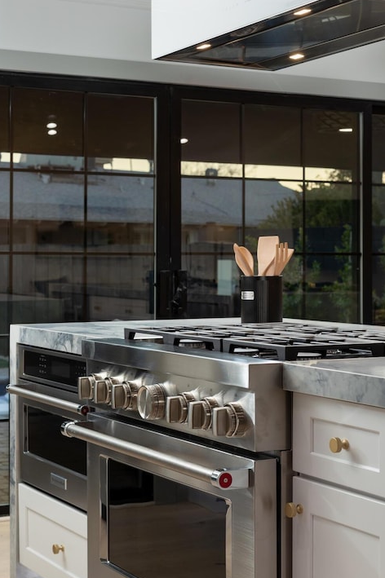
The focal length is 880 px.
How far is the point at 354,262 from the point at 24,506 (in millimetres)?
2528

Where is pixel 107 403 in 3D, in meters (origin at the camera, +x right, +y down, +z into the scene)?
(-0.22, 0.30, 2.25)

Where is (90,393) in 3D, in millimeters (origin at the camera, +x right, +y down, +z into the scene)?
(-271, 276, 2309)

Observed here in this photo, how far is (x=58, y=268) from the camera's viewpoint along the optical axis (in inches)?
165

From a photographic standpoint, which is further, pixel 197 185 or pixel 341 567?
pixel 197 185

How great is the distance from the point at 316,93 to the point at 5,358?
7.02 feet

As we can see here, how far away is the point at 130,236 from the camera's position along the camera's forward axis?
431 centimetres

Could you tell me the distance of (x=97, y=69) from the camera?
13.8 ft

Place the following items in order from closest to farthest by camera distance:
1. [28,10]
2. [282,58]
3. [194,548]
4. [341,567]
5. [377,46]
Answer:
[341,567] → [194,548] → [282,58] → [28,10] → [377,46]

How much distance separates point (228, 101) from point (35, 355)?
2.12 metres

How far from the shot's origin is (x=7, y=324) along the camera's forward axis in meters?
4.11

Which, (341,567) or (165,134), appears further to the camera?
(165,134)

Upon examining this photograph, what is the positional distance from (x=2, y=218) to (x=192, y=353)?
7.70 ft

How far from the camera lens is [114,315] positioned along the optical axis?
14.1 ft

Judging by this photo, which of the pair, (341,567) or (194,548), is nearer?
(341,567)

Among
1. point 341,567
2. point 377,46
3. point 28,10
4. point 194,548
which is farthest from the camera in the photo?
point 377,46

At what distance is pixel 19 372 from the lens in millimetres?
2995

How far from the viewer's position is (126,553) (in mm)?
2179

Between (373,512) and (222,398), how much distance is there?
0.42 metres

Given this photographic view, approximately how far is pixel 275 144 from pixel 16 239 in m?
1.44

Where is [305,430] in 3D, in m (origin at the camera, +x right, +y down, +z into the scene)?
(0.22, 0.28, 1.69)

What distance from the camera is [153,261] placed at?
4.36 meters

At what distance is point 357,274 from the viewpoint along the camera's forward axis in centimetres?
482
